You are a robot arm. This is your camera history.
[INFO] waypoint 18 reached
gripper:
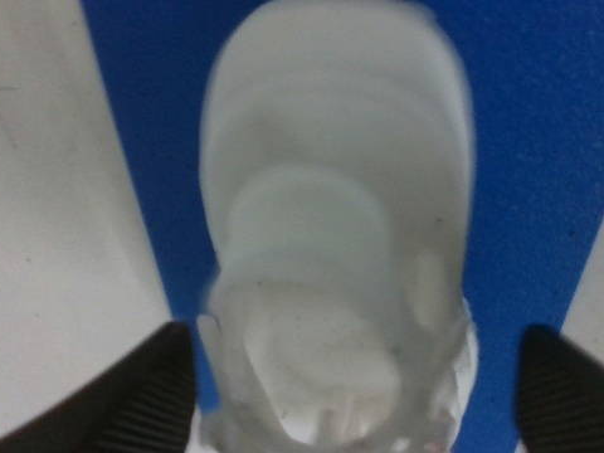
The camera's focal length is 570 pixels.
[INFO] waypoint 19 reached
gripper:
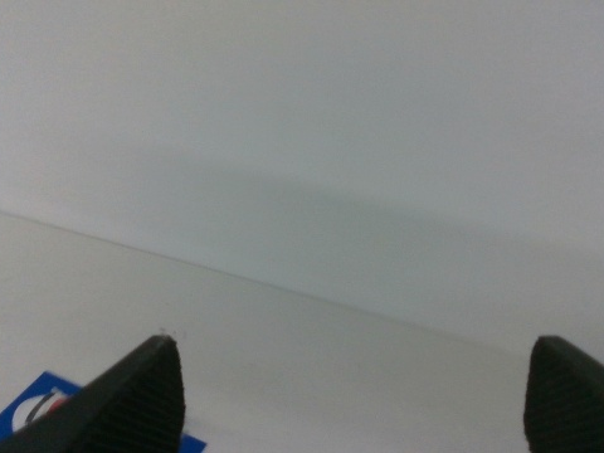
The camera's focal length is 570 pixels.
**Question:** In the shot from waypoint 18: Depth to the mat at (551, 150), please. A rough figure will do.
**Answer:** roughly 5 inches

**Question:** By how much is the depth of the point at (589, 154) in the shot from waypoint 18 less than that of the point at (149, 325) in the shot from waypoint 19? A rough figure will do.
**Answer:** 22 inches

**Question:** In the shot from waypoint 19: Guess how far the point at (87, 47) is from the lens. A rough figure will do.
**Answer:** roughly 26 inches

